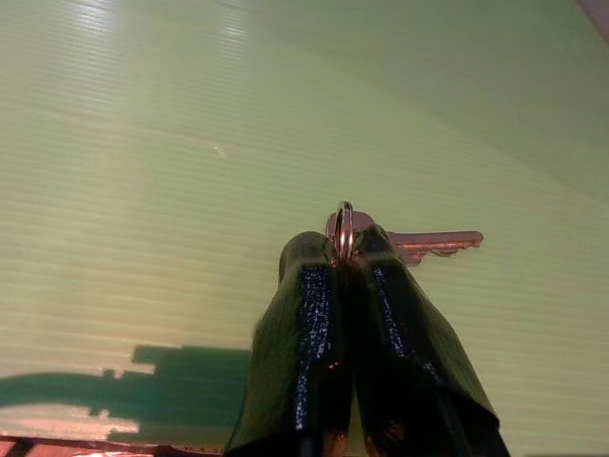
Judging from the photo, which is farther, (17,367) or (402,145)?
(402,145)

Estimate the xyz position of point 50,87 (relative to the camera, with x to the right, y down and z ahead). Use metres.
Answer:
(-0.079, -0.044, 0.118)

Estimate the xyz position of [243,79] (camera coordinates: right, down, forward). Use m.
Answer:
(-0.022, -0.053, 0.136)

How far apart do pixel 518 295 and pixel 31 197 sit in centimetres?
13.9

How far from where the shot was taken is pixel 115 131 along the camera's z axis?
114mm

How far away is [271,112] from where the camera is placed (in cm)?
13.1

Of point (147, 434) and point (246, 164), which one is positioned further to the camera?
point (246, 164)

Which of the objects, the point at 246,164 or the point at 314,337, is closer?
the point at 314,337

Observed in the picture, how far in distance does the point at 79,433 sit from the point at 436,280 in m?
0.096

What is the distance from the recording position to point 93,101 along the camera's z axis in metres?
0.118

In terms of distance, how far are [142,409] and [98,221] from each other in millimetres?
48

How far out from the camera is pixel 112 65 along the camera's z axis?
12.8cm

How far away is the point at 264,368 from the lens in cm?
5.7

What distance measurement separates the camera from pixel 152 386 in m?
0.085

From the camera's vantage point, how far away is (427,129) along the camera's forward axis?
144mm

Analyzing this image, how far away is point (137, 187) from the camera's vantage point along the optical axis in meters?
0.106
